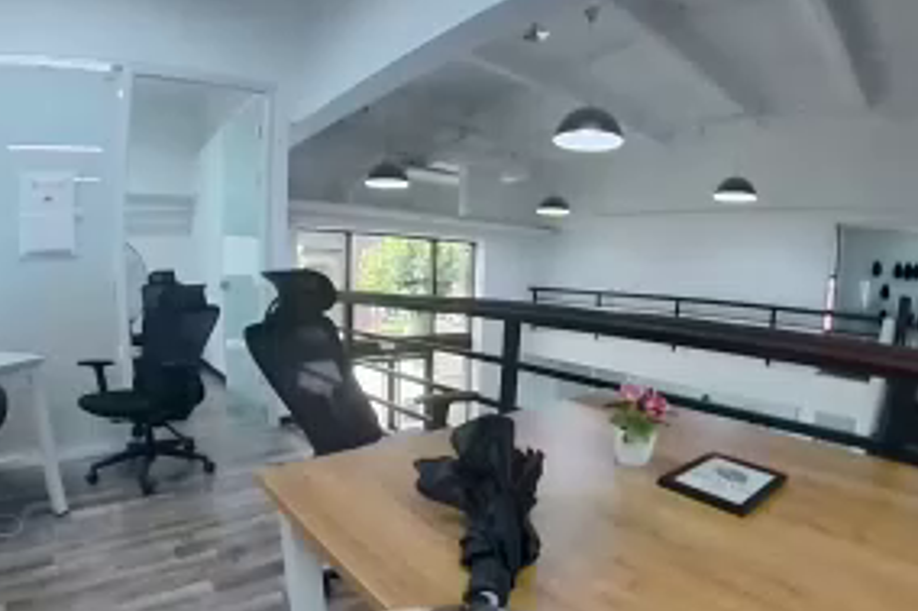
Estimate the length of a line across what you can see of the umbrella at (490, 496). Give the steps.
Actual size ≈ 18.5 cm
Opposite edges: (460, 428), (523, 570)
Apparent size = √((523 − 460)² + (570 − 428)²) = 155 px
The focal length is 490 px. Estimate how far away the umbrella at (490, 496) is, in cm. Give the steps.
Distance from the camera = focal length × actual size ÷ apparent size = 490 × 18.5 ÷ 155 = 58.5 cm
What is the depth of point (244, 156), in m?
3.076
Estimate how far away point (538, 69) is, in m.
4.486
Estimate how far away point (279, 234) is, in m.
3.153
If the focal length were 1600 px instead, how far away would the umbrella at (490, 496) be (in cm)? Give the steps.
Distance from the camera = focal length × actual size ÷ apparent size = 1600 × 18.5 ÷ 155 = 191.0 cm
